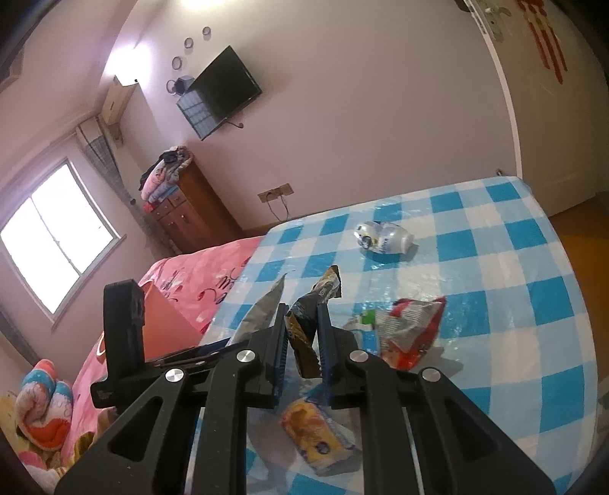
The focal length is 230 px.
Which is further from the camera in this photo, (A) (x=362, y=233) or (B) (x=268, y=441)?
(A) (x=362, y=233)

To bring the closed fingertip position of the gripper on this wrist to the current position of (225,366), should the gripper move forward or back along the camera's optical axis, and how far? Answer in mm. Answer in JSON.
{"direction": "back", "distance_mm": 58}

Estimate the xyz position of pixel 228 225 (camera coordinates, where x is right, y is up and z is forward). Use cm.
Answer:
(-77.9, 27.2, 224.0)

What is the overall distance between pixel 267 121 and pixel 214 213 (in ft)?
3.49

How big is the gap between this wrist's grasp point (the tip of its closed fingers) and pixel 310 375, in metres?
0.03

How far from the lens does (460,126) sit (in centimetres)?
95.8

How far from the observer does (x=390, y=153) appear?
127.5 cm

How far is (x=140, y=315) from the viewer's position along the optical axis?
0.611 feet

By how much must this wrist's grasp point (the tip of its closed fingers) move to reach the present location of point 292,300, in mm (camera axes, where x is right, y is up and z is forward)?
(-25, -40, 241)

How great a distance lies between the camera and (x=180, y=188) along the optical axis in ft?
5.95

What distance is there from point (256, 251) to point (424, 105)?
3.877 feet

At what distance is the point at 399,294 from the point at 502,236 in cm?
17.4

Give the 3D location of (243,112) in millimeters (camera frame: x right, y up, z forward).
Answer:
(-454, 1003, 1412)

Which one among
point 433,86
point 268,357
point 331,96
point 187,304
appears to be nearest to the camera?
point 268,357

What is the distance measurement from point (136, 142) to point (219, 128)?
1439mm

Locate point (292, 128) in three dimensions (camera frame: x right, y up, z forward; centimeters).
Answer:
(-9.7, 82.1, 139.5)

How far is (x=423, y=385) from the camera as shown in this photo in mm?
61

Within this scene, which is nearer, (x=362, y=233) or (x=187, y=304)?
(x=362, y=233)

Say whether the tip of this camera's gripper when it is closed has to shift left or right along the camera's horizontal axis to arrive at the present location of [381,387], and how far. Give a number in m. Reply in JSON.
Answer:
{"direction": "right", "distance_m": 0.022}

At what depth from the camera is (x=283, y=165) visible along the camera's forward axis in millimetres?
1637

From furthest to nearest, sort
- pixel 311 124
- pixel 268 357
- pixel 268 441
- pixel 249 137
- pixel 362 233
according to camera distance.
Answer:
pixel 249 137 > pixel 311 124 > pixel 362 233 > pixel 268 441 > pixel 268 357

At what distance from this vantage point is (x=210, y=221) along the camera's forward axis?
6.805ft

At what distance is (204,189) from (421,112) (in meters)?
1.91

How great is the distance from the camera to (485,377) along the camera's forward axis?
147mm

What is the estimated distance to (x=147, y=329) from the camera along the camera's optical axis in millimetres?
330

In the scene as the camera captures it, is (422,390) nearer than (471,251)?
Yes

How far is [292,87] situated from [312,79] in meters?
0.14
